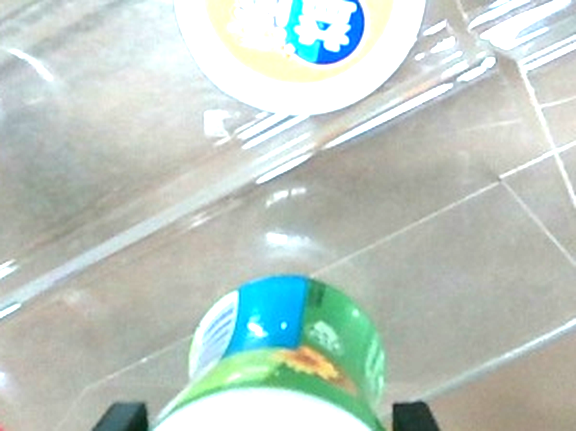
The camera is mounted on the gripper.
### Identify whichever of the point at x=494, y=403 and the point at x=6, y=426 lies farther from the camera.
The point at x=494, y=403

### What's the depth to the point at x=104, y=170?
34.7 centimetres

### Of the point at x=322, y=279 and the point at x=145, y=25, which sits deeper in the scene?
The point at x=145, y=25

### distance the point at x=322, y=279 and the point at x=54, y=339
8.2 centimetres

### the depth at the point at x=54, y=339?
22.7 centimetres

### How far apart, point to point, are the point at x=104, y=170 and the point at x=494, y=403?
21.9 centimetres

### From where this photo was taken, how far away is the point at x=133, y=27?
32.7 centimetres

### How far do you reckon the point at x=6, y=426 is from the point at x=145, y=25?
18.0 centimetres

